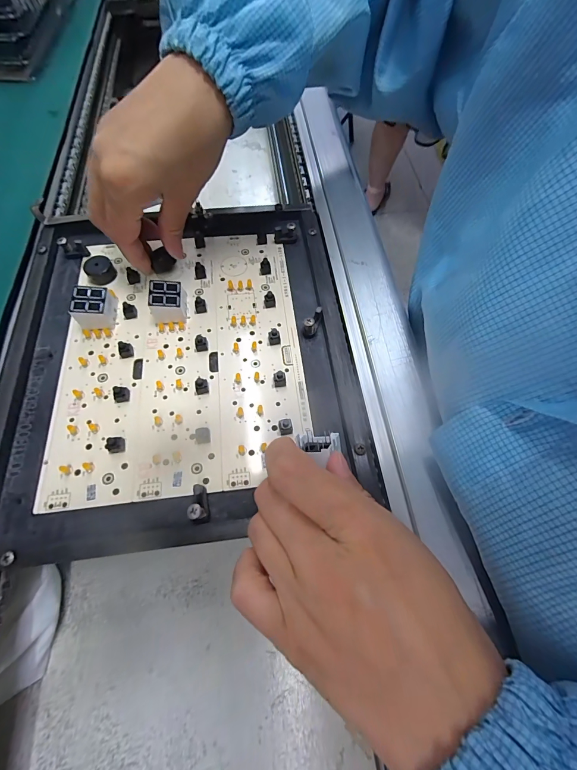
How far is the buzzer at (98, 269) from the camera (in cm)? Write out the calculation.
Opposite edges: (83, 270), (116, 270)
Actual size ~ 2.7 cm
Size in the image = 116 - 83 = 33 px
Focal length ~ 340 px
Distance from the camera = focal length * actual size / size in the image = 340 * 2.7 / 33 = 27.8 cm
